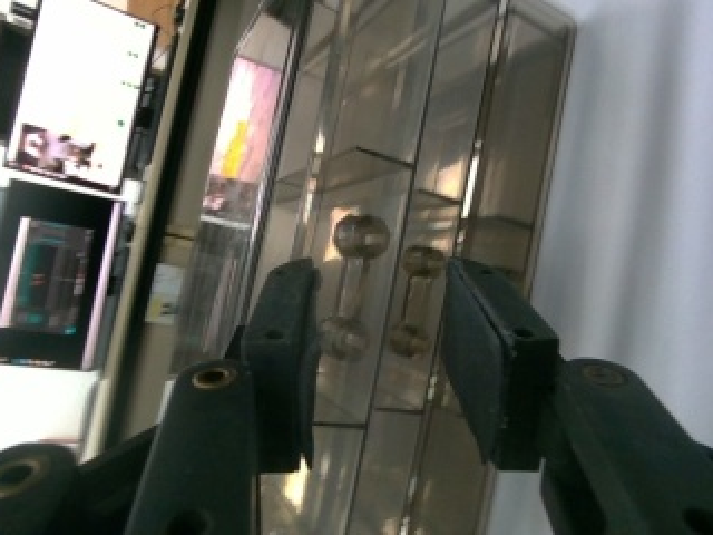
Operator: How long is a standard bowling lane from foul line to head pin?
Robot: It is 60 feet, or about 18.3 metres, long.
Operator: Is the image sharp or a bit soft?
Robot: A bit soft and grainy.
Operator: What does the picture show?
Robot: A dark two-fingered gripper is in front of a clear plastic container with dumbbell-shaped handles, with lit screens off to the left.
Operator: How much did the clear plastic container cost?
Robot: Can't tell from the photo.
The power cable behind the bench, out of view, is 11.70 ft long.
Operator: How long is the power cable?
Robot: The power cable is 11.70 ft long.
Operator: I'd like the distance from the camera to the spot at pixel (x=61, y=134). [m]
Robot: 1.30 m
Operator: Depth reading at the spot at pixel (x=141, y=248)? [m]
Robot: 1.19 m
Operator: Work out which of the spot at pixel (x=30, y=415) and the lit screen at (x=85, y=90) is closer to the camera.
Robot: the lit screen at (x=85, y=90)
